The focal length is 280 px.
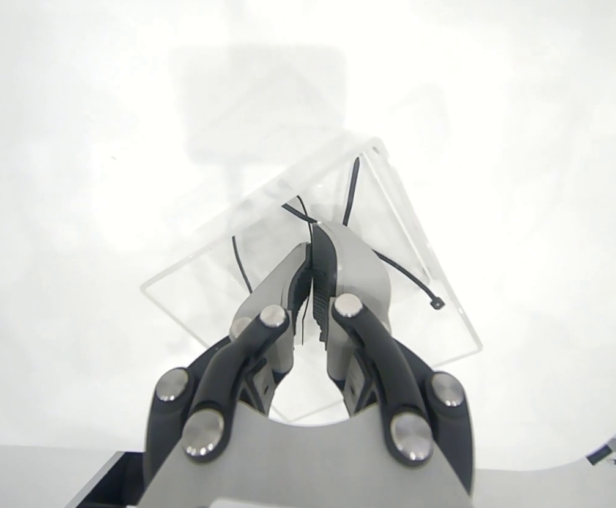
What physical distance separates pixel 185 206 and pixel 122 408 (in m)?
0.17

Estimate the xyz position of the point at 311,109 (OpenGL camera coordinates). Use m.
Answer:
(0.002, 0.058, -0.106)

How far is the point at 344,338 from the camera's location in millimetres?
85

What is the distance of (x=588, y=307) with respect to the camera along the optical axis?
155 millimetres

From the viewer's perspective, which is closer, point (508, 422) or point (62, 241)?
point (62, 241)

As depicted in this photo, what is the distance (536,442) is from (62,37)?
36.8 cm

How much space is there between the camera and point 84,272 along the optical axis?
0.15 meters

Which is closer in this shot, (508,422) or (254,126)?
(254,126)

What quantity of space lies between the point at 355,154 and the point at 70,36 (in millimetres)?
114

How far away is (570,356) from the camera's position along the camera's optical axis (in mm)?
173

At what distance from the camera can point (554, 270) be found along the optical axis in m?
0.14

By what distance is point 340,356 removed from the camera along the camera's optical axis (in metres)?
0.09

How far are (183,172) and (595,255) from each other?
0.674ft

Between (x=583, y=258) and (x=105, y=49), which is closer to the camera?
(x=105, y=49)

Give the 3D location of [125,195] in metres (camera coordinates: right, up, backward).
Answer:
(-0.084, 0.027, -0.125)

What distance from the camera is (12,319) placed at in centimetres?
16.4

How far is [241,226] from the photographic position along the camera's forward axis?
0.13m

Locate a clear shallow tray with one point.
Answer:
(417, 233)
